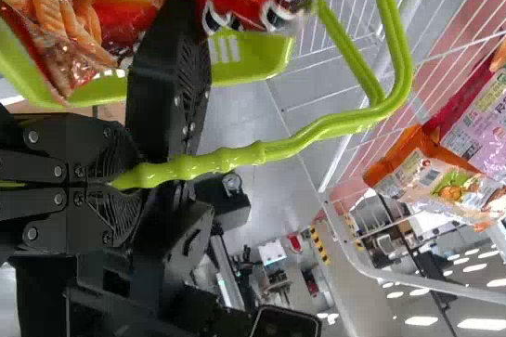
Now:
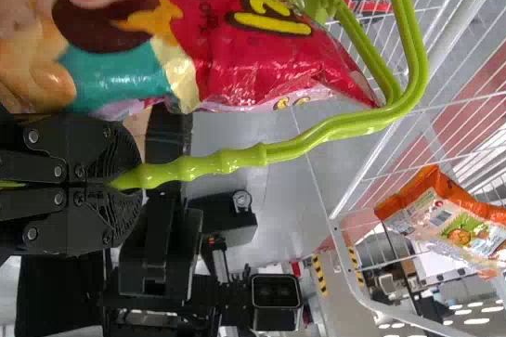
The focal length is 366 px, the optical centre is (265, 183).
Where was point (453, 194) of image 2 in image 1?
[439, 152]
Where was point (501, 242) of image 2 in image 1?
[492, 193]
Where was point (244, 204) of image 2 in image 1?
[235, 187]
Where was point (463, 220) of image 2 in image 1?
[453, 176]
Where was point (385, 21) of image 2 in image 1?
out of view
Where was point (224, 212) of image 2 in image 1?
[216, 197]
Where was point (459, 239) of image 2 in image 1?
[450, 196]
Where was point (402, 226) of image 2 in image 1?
[392, 190]
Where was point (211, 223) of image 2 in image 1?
hidden
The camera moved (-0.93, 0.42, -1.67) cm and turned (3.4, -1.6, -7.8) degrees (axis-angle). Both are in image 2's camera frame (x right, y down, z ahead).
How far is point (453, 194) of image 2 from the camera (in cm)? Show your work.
Same point in image 1: (439, 152)
Lens distortion: small
Corrected for the turn = (439, 152) rotated by (-3.4, 1.6, 7.8) degrees = (453, 198)
Disparity in y = 198 - 194 = 4 px, too small to triangulate
Estimated depth ~ 50.8 cm
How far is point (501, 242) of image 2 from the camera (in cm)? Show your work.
Same point in image 1: (492, 193)
Lens distortion: small
Corrected for the turn = (492, 193) rotated by (-3.4, 1.6, 7.8) degrees = (503, 247)
Disparity in y = 247 - 242 = 5 px, too small to triangulate
Estimated depth ~ 53.5 cm
